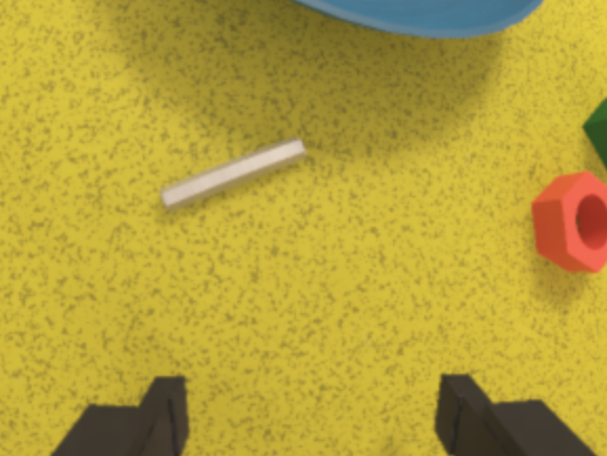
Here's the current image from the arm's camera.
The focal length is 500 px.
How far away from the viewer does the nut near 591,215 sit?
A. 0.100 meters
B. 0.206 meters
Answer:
B. 0.206 meters
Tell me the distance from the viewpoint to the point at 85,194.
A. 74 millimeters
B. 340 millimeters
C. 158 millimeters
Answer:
C. 158 millimeters
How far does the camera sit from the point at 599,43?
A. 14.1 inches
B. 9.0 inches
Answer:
B. 9.0 inches
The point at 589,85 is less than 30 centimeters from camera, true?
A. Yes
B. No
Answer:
A. Yes
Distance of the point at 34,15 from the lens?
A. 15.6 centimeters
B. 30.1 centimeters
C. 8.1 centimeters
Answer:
A. 15.6 centimeters
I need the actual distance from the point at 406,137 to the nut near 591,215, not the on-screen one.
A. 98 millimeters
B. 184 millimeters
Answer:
A. 98 millimeters
